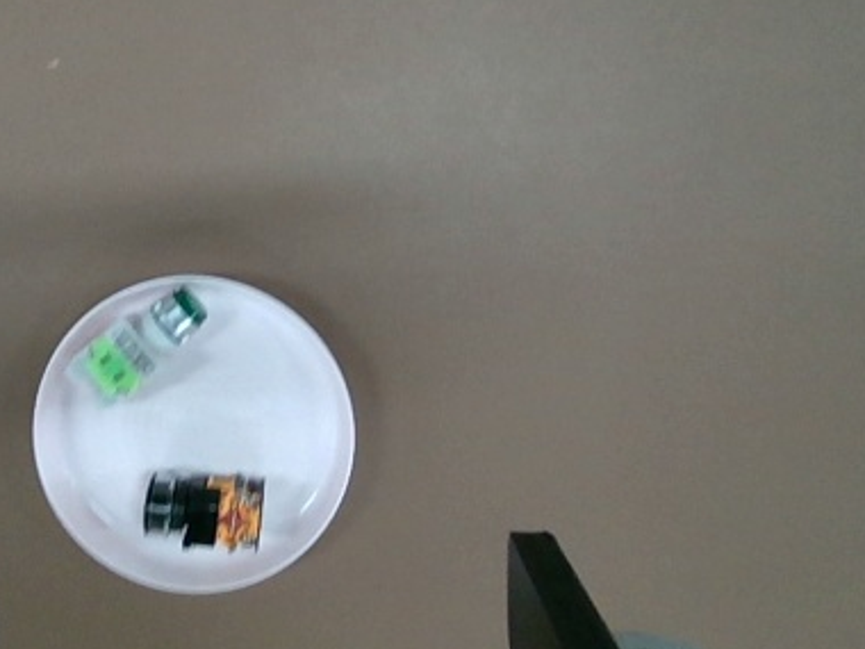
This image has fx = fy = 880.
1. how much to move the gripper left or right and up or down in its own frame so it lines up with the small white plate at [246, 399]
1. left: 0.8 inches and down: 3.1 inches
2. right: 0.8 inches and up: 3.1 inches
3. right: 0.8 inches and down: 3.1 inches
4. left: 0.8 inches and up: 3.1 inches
1. left: 0.8 inches and down: 3.1 inches
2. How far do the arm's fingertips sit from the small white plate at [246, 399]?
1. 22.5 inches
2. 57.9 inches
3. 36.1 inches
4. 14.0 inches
4. 14.0 inches
